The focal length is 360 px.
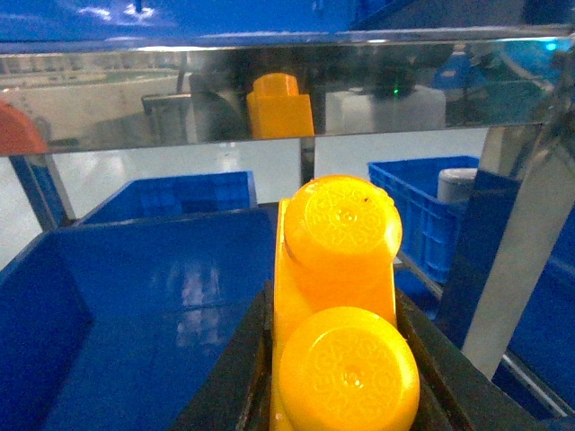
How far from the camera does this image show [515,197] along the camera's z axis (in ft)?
0.615

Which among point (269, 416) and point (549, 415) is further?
point (549, 415)

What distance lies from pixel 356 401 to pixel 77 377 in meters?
0.563

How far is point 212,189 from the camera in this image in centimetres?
99.1

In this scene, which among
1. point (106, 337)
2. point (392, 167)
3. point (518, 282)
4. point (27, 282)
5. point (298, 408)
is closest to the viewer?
point (298, 408)

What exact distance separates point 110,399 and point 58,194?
2.078ft

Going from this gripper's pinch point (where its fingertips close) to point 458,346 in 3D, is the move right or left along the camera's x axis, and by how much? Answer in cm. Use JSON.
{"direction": "right", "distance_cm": 10.7}

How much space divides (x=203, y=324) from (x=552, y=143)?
1.736 feet

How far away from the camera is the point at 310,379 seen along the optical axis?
6.4 cm

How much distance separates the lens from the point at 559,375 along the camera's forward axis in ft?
1.475

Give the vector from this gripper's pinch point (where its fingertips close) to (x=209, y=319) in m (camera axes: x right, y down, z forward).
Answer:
(-0.149, 0.134, 0.488)

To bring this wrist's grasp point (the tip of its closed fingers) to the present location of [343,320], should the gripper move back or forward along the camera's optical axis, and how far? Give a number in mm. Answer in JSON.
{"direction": "back", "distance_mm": 31}

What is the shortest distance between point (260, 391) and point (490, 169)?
0.183 m

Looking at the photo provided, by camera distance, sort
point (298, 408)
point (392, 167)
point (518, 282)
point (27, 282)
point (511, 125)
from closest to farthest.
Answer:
point (298, 408), point (511, 125), point (518, 282), point (27, 282), point (392, 167)

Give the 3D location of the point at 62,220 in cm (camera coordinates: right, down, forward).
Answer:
(-60.1, -0.8, 92.3)

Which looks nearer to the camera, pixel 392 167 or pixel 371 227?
pixel 371 227

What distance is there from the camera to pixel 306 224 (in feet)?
0.244

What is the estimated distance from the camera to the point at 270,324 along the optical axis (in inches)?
2.98

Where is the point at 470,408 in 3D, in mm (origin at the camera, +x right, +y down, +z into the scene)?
(30, 32, 62)

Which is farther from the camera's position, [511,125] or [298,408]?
[511,125]

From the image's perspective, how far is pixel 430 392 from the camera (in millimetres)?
72

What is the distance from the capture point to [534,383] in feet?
1.618

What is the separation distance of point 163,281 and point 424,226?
1.644ft

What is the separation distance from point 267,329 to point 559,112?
0.566 ft

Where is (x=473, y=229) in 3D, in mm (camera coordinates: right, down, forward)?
(109, 4, 219)

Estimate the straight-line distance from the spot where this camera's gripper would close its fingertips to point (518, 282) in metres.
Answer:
0.174

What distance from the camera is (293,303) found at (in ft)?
0.260
